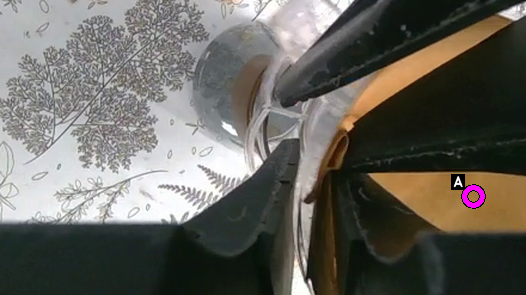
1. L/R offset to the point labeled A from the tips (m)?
0.053 m to the right, more or less.
